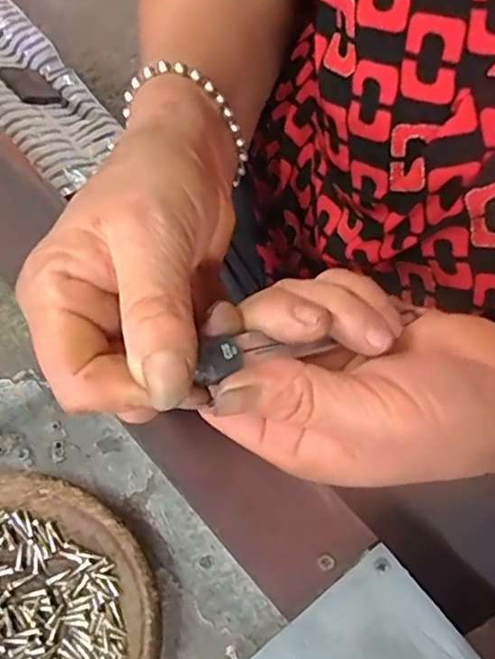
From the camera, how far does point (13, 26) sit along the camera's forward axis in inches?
41.62

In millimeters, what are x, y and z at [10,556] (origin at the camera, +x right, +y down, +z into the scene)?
(-93, 89, 232)

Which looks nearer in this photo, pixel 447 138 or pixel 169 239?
pixel 169 239

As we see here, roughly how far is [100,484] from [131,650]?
67mm

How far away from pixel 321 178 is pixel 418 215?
0.075 metres

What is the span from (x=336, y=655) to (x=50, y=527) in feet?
0.398

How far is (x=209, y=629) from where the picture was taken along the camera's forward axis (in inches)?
9.46

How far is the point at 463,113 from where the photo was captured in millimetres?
242

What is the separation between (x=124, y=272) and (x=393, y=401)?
0.315ft

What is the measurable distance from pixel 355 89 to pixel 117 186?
114mm

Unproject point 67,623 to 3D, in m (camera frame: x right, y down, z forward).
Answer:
(-0.069, 0.112, 0.225)

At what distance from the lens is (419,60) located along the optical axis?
243mm

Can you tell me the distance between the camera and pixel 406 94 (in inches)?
9.80

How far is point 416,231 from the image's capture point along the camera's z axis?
0.899ft

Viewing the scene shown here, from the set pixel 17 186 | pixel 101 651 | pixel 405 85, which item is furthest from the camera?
pixel 17 186

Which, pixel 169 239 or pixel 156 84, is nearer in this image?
pixel 169 239

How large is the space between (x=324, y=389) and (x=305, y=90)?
208 mm

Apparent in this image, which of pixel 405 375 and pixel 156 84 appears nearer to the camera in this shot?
pixel 405 375

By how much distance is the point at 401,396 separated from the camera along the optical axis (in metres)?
0.204

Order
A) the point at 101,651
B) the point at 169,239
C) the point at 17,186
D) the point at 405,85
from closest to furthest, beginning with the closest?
the point at 169,239 → the point at 101,651 → the point at 405,85 → the point at 17,186

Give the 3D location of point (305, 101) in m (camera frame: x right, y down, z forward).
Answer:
(0.031, -0.124, 0.349)

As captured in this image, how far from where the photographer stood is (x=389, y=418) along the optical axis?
200mm

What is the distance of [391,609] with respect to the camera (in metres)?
0.243
